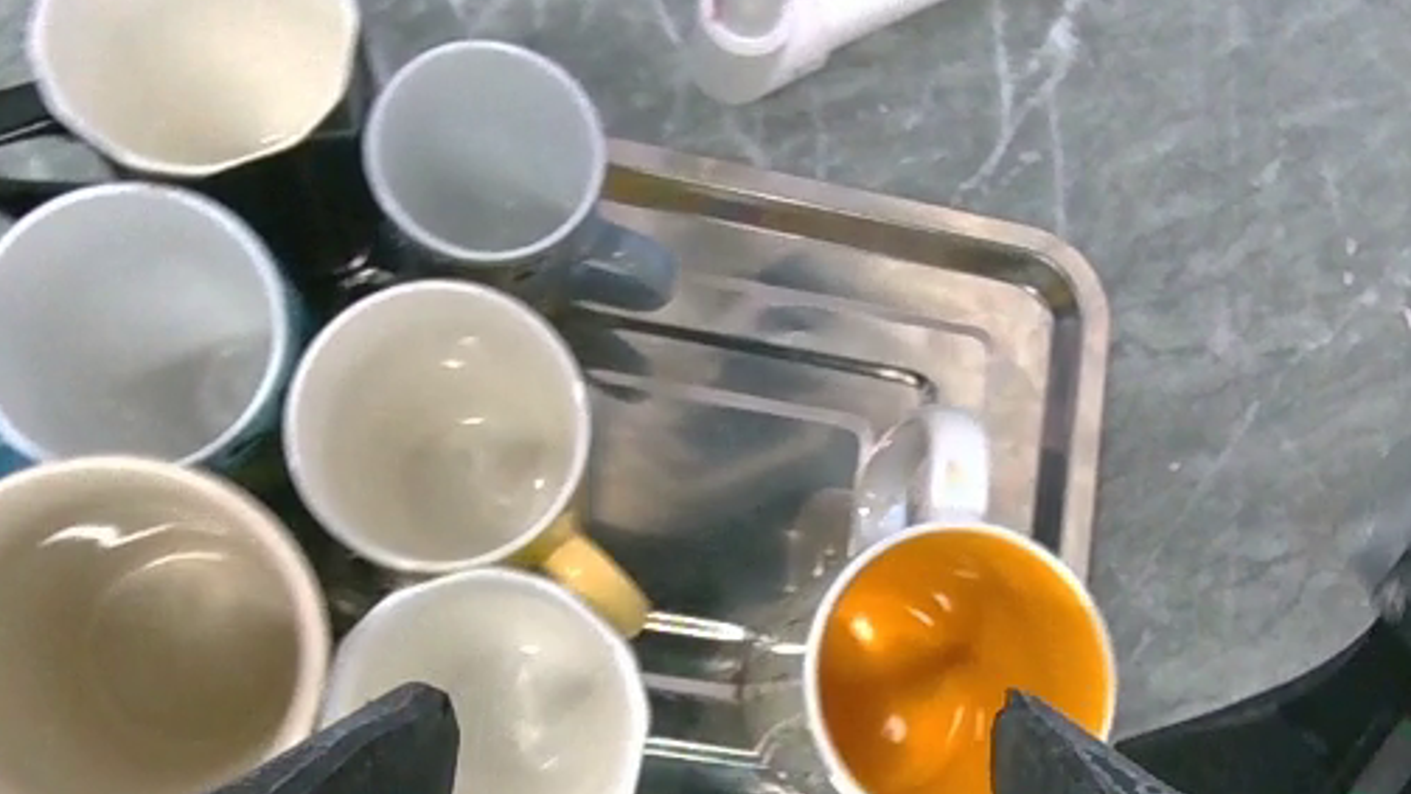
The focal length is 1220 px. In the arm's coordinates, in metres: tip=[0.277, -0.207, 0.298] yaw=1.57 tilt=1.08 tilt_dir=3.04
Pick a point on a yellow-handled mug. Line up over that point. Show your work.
Yellow-handled mug: pixel (436, 405)
Going straight down, the gripper lands at: (619, 754)
Gap right in the picture ~ -0.057 m
Gap up in the picture ~ 0.109 m
Picture right, in the arm's axes = (cos(yaw), sin(yaw)) = (cos(1.57), sin(1.57)) = (0.001, 1.000)
Picture up, in the arm's axes = (-sin(yaw), cos(yaw)) = (-1.000, 0.001)
Move = gap right * picture right + gap up * picture up = -0.057 * (0.001, 1.000) + 0.109 * (-1.000, 0.001) = (-0.109, -0.057) m
New position = tip + move = (0.277, -0.207) + (-0.109, -0.057) = (0.168, -0.264) m
Distance to move = sqrt((-0.109)**2 + (-0.057)**2) = 0.123 m
Lined up before moving (within 0.02 m)? 0.123 >= 0.02, so no
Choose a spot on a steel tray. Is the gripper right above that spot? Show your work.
Steel tray: pixel (865, 307)
Going straight down, the gripper lands at: (619, 754)
Gap right in the picture ~ 0.094 m
Gap up in the picture ~ 0.174 m
Picture right, in the arm's axes = (cos(yaw), sin(yaw)) = (cos(1.57), sin(1.57)) = (0.001, 1.000)
Picture up, in the arm's axes = (-sin(yaw), cos(yaw)) = (-1.000, 0.001)
Move = gap right * picture right + gap up * picture up = 0.094 * (0.001, 1.000) + 0.174 * (-1.000, 0.001) = (-0.174, 0.094) m
New position = tip + move = (0.277, -0.207) + (-0.174, 0.094) = (0.103, -0.113) m
Distance to move = sqrt((-0.174)**2 + 0.094**2) = 0.198 m
Lined up (within 0.02 m)? 0.198 >= 0.02, so no
